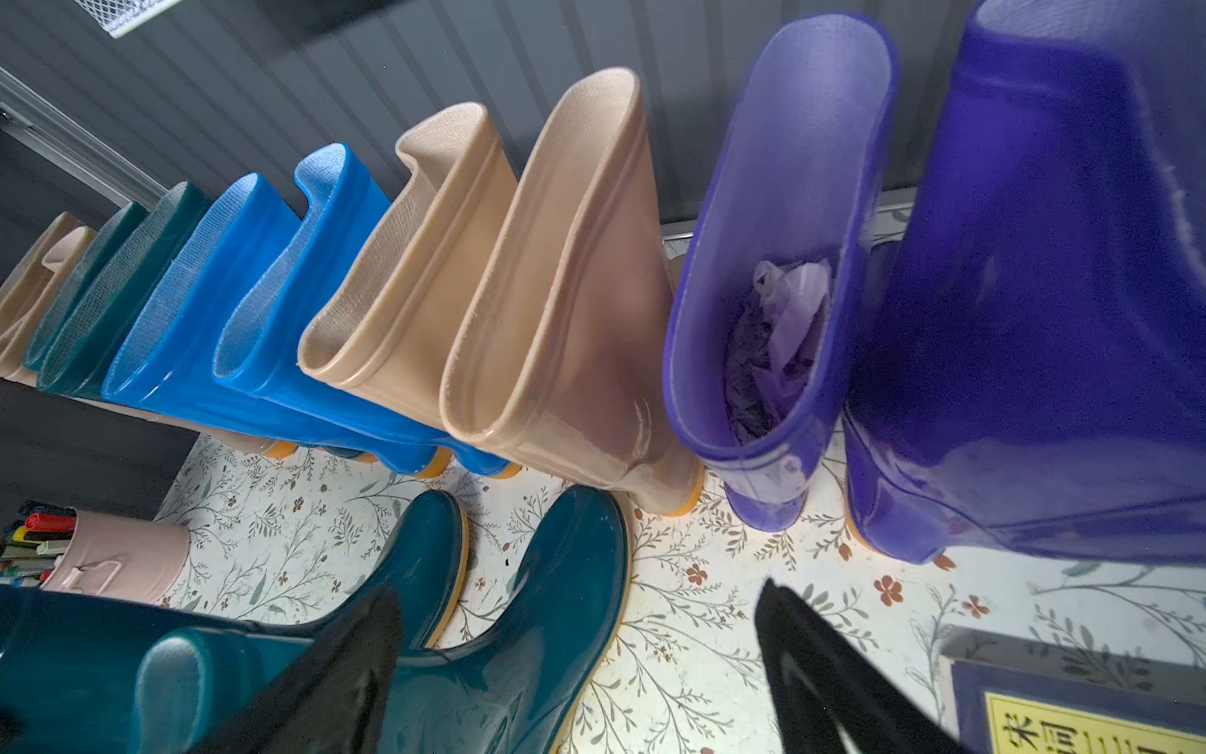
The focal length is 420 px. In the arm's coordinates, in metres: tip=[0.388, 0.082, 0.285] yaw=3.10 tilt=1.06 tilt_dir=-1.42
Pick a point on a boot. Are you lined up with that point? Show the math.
Boot: at (379, 336)
Spot straight below the gripper: (710, 644)
Offset right in the image ≈ -0.099 m
Offset up in the image ≈ 0.103 m
Image right, in the arm's axes = (cos(yaw), sin(yaw)) = (cos(3.10), sin(3.10)) = (-0.999, 0.042)
Image up, in the arm's axes = (-sin(yaw), cos(yaw)) = (-0.042, -0.999)
Move = offset right · image right + offset up · image up = -0.099 · (-0.999, 0.042) + 0.103 · (-0.042, -0.999) = (0.095, -0.107) m
Goal = tip + move = (0.388, 0.082) + (0.095, -0.107) = (0.483, -0.025) m
Length of the move = √(0.095² + (-0.107)²) = 0.143 m
Lined up (within 0.02 m)? 0.143 ≥ 0.02, so no
